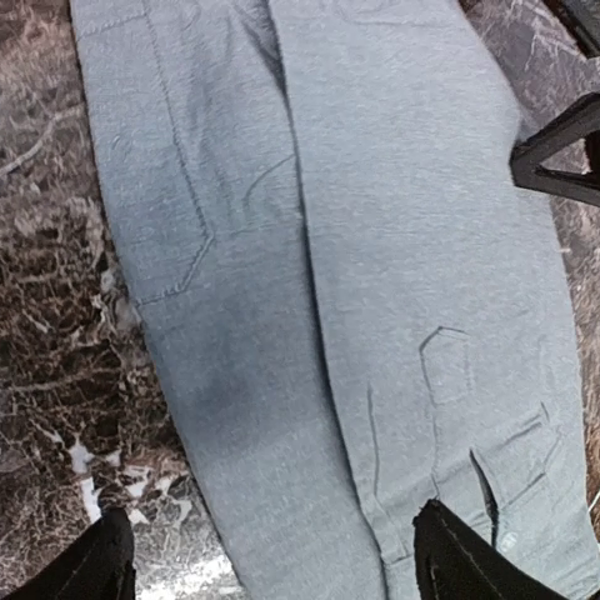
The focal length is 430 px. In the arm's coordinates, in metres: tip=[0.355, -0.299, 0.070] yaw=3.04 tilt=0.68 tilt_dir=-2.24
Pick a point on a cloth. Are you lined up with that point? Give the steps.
Cloth: at (346, 278)
Where the gripper would land if lowered vertically: (212, 476)
Gap right in the picture ≈ 0.055 m
Gap up in the picture ≈ 0.074 m
Picture right, in the arm's axes = (cos(yaw), sin(yaw)) = (cos(3.04), sin(3.04)) = (-0.995, 0.101)
Picture up, in the arm's axes = (-sin(yaw), cos(yaw)) = (-0.101, -0.995)
Move = gap right × picture right + gap up × picture up = 0.055 × (-0.995, 0.101) + 0.074 × (-0.101, -0.995) = (-0.062, -0.068) m
Goal = tip + move = (0.355, -0.299) + (-0.062, -0.068) = (0.293, -0.367) m
Length of the move = √((-0.062)² + (-0.068)²) = 0.092 m
Lined up (within 0.02 m)? 0.092 ≥ 0.02, so no
